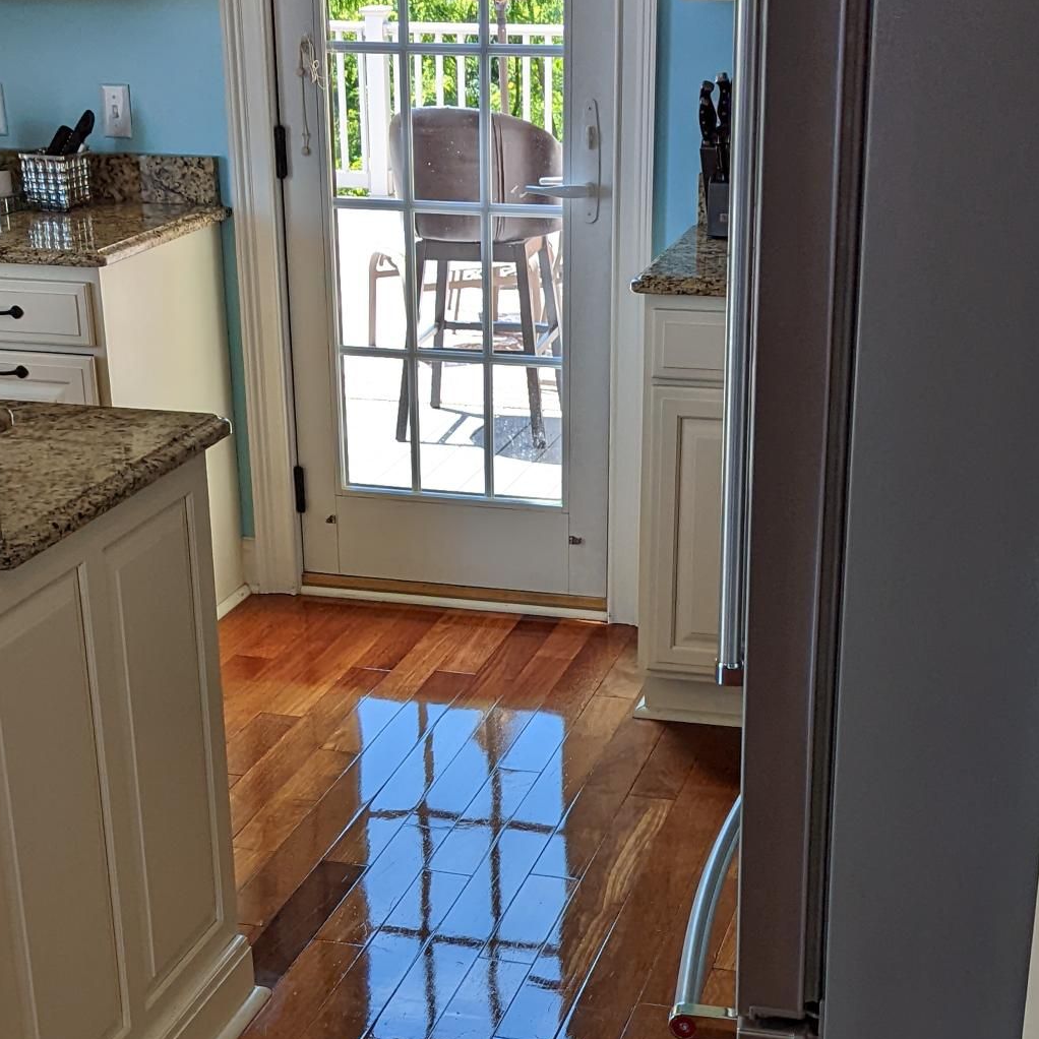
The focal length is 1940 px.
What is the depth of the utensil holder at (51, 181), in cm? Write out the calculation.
Edge pixels: (20, 181), (92, 181)
Physical size ≈ 16.1 cm
Size in pixels = 92 - 20 = 72 px
Depth = focal length × physical size / size in pixels = 1940 × 16.1 / 72 = 433.8 cm
